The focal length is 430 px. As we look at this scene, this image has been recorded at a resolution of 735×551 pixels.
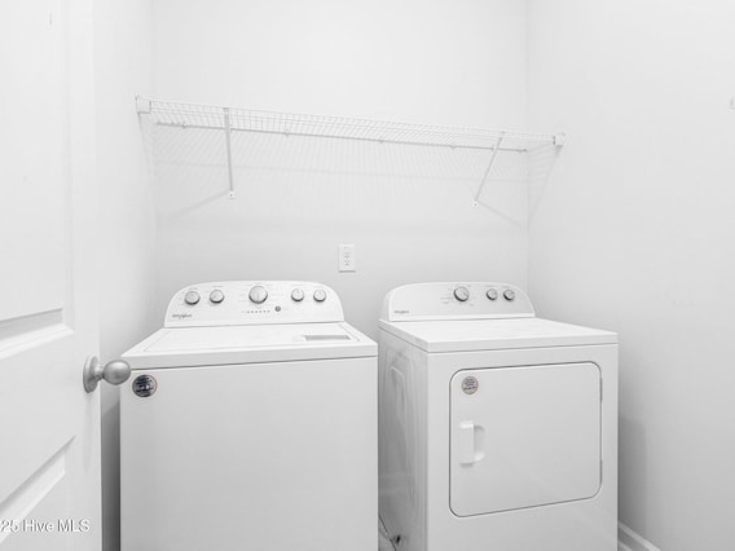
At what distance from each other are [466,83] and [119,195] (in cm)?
162

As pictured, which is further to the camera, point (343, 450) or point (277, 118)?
point (277, 118)

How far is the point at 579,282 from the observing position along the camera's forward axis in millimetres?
1793

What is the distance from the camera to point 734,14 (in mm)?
1170

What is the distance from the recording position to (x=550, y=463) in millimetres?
1303

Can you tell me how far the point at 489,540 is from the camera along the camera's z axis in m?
1.27

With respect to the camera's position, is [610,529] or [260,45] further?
[260,45]

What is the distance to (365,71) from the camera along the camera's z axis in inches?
79.0

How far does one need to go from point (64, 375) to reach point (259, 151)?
139 centimetres

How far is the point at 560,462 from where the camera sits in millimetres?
1314

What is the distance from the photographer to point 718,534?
3.99 ft

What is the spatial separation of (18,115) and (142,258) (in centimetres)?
111

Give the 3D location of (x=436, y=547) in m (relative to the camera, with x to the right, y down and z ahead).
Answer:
(0.20, 0.79, 1.24)

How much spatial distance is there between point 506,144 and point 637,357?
46.6 inches

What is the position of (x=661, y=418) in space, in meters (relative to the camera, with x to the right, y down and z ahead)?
(0.98, 0.48, 1.40)

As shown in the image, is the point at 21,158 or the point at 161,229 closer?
the point at 21,158

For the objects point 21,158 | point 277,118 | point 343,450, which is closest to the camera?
point 21,158

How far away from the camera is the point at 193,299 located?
5.38 feet

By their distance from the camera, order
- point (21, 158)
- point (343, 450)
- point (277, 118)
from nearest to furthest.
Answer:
point (21, 158) < point (343, 450) < point (277, 118)

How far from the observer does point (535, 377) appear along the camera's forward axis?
1300mm

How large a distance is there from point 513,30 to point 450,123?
1.98ft

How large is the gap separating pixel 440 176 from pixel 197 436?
61.1 inches

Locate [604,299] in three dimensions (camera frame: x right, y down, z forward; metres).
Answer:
(0.93, 0.09, 1.64)
